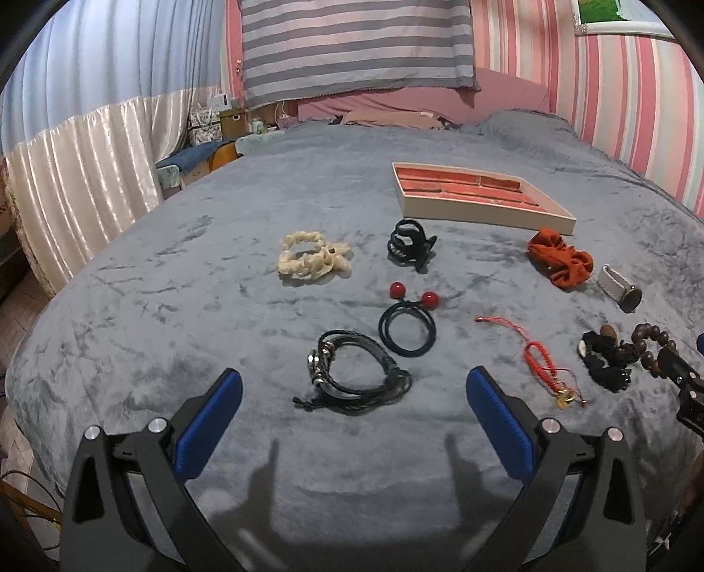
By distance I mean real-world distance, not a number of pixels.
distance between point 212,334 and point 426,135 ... 132 centimeters
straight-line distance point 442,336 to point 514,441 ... 16 centimeters
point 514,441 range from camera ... 6 centimeters
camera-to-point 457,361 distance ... 20 centimeters
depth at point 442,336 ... 22 centimeters
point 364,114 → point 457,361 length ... 189 centimeters
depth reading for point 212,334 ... 22 centimeters
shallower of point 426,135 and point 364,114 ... point 426,135
